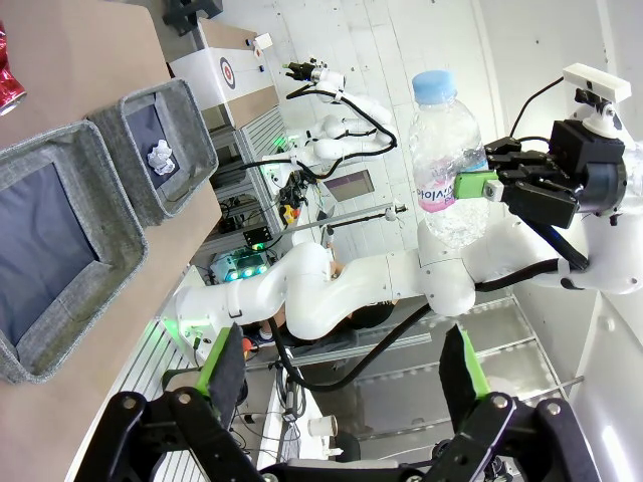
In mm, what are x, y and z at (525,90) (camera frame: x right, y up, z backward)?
(1565, 1212, -2372)

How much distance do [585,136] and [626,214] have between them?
0.117 m

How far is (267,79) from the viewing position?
2.451 metres

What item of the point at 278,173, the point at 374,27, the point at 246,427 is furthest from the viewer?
the point at 374,27

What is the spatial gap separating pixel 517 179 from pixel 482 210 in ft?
0.155

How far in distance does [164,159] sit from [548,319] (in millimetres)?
3391

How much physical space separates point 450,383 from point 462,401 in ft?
0.049

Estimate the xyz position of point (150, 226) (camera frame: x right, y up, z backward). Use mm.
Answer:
(-330, 37, -634)

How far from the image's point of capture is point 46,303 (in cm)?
36.0

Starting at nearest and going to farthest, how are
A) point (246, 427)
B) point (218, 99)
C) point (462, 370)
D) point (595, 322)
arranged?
1. point (462, 370)
2. point (246, 427)
3. point (218, 99)
4. point (595, 322)

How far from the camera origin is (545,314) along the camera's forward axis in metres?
2.956

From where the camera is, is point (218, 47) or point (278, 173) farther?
point (278, 173)

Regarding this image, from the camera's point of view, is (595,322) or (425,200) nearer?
(425,200)

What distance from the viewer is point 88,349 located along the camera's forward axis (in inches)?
16.56

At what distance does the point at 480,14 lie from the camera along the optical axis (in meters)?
2.594

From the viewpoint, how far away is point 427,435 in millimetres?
2805

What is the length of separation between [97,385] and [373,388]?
3.212 m

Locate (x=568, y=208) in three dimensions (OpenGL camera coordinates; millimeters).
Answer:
(196, 30, -248)

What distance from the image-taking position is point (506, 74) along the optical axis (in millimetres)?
2588

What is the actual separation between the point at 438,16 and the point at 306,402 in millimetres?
3130

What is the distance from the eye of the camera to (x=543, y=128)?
230.4cm

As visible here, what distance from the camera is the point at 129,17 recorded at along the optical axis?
617 millimetres

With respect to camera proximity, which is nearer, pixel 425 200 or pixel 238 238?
pixel 425 200
